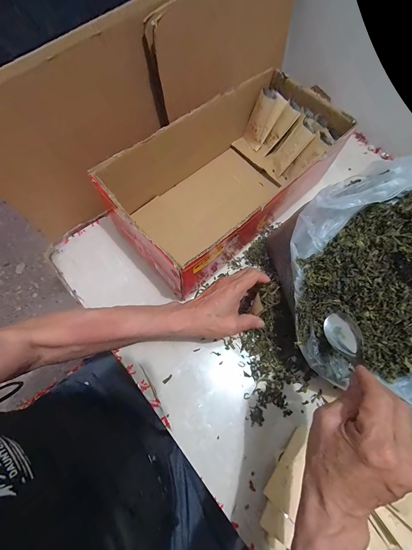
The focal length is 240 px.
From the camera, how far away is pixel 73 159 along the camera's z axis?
0.525m

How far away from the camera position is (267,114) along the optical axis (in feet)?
1.725

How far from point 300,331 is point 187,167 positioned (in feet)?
1.327

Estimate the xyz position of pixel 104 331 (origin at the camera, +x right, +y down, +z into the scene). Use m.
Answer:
(-0.141, 0.079, 0.334)

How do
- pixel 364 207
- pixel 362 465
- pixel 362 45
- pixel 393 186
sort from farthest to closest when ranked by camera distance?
1. pixel 362 45
2. pixel 364 207
3. pixel 393 186
4. pixel 362 465

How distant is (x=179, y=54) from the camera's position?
496 millimetres

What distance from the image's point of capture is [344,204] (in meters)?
0.339

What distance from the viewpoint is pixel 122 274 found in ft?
1.540

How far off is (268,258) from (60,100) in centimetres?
44.8

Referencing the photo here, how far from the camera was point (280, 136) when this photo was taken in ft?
1.787

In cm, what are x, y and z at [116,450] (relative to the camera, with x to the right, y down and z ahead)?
(-16.5, 32.3, 44.5)

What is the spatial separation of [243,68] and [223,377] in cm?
75.5

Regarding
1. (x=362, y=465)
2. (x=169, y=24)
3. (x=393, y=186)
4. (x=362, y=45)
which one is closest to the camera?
(x=362, y=465)

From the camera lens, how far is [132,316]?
13.72 inches

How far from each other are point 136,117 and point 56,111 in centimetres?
17.7

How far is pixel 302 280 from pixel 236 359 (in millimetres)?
174

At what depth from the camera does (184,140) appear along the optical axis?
0.467 m

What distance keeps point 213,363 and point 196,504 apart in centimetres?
25.8

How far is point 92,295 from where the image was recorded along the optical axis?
1.471 feet

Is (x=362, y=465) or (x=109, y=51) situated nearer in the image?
(x=362, y=465)

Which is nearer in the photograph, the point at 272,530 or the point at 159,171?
the point at 272,530

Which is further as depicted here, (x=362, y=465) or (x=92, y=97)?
(x=92, y=97)

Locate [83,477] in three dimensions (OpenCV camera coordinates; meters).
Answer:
(-0.211, 0.350, 0.417)
